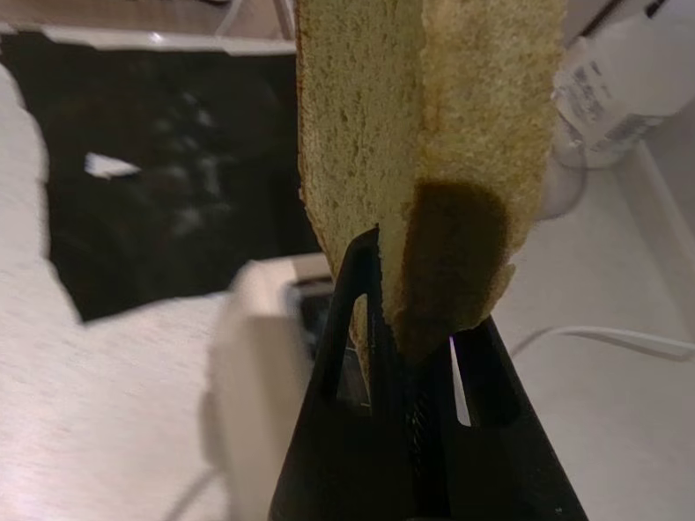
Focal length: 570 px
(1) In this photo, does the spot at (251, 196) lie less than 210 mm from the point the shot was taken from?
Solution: no
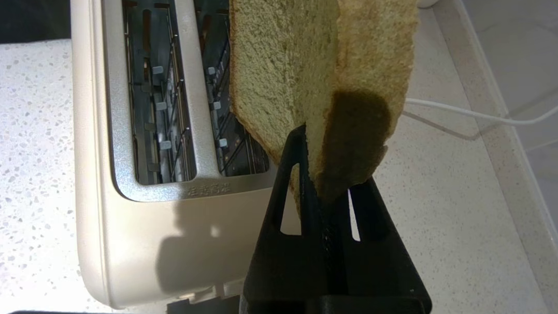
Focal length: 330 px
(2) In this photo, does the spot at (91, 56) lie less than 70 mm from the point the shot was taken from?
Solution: no
